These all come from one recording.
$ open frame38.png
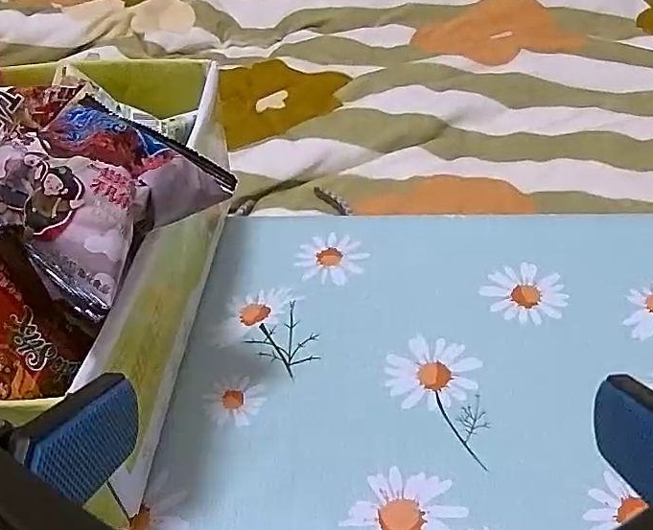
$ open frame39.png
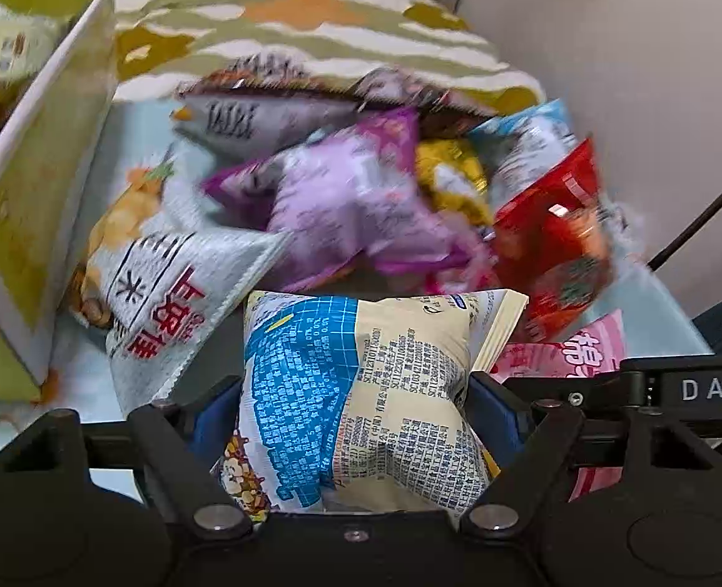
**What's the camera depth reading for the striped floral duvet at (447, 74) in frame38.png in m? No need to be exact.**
about 1.02 m

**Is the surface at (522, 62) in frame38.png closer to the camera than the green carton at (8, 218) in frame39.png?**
no

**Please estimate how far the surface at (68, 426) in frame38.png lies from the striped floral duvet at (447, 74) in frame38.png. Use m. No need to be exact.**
about 0.98 m

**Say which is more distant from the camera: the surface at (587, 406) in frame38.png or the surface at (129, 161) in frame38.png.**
the surface at (587, 406) in frame38.png

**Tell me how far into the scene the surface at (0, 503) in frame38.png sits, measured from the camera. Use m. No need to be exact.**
about 0.07 m

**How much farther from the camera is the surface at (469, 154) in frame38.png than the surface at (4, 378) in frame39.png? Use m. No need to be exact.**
0.74 m

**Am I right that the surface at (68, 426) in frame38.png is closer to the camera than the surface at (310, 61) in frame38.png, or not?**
yes

